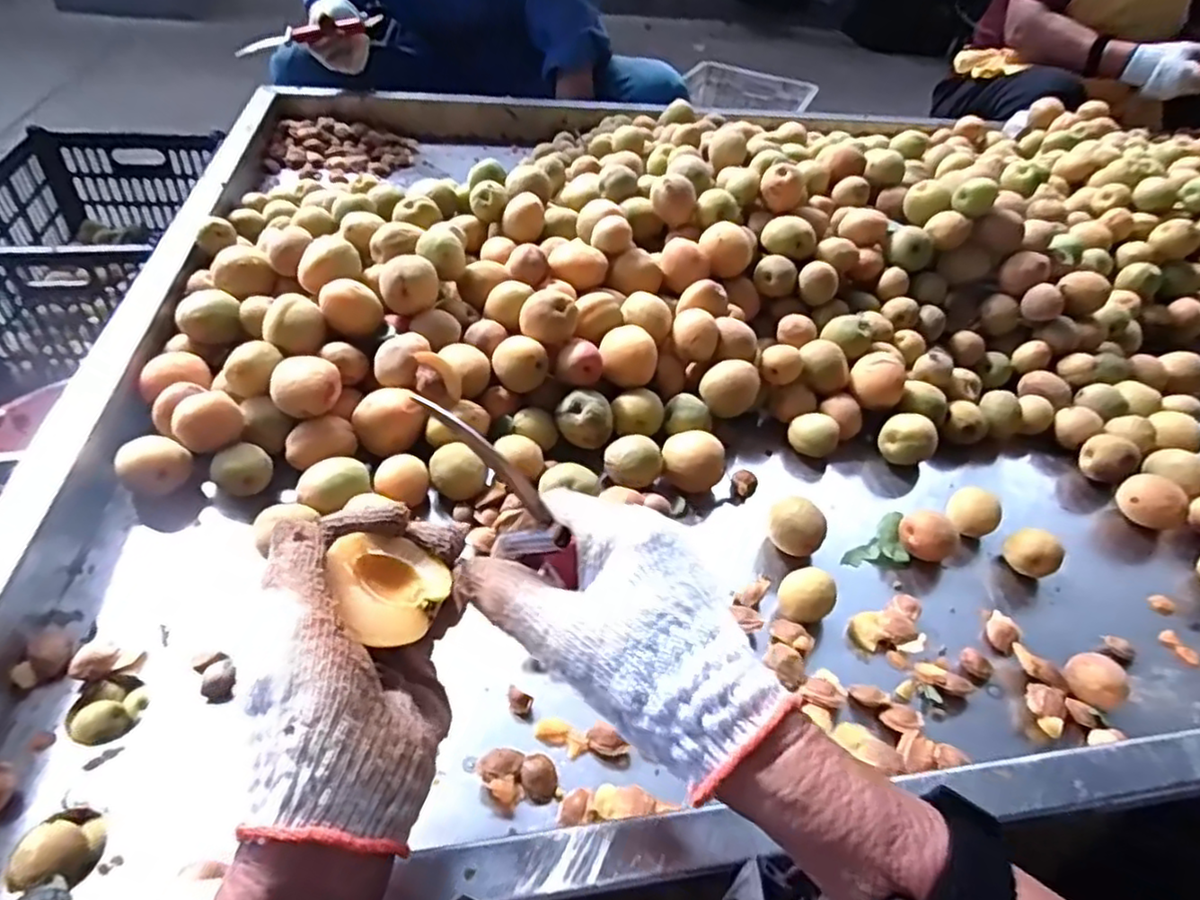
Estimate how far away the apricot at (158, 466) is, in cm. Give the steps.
Edges: (114, 465), (193, 465)
True span ≈ 5.4 cm
Apparent span = 193 - 114 = 79 px
Focal length ≈ 680 px
Depth = focal length * true span / apparent span = 680 * 5.4 / 79 = 46.5 cm
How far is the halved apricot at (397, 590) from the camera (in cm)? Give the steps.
Edges: (329, 582), (452, 582)
True span ≈ 5.1 cm
Apparent span = 452 - 329 = 123 px
Depth = focal length * true span / apparent span = 680 * 5.1 / 123 = 28.2 cm
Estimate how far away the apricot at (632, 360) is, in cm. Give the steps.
Edges: (628, 324), (628, 388)
True span ≈ 5.2 cm
Apparent span = 388 - 324 = 64 px
Depth = focal length * true span / apparent span = 680 * 5.2 / 64 = 55.2 cm
